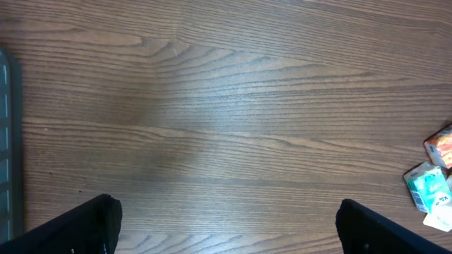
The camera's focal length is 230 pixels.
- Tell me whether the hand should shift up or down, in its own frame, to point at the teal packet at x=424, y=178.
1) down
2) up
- 1
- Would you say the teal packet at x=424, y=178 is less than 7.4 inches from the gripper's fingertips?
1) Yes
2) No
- 2
